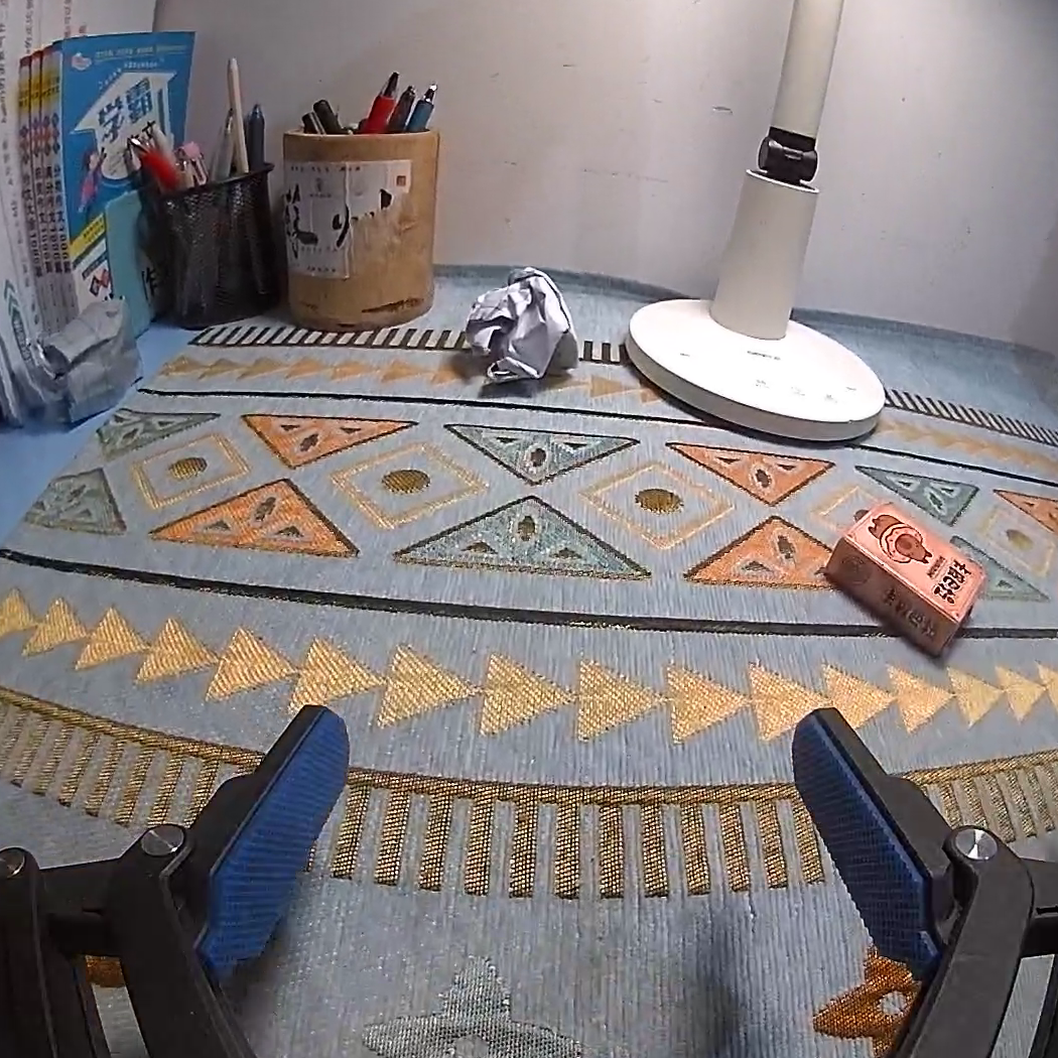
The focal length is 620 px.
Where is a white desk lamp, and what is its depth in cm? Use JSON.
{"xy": [759, 366], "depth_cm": 32.3}
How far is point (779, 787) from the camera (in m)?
0.155
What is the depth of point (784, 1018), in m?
0.106
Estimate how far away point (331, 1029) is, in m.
0.096
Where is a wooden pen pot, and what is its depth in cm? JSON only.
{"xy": [361, 224], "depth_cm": 30.0}
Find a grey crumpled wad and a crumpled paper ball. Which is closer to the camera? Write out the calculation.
Grey crumpled wad: pixel (83, 366), depth ≈ 23.6 cm
Crumpled paper ball: pixel (522, 331), depth ≈ 29.1 cm
Compare the depths: 23.6 < 29.1
Answer: grey crumpled wad
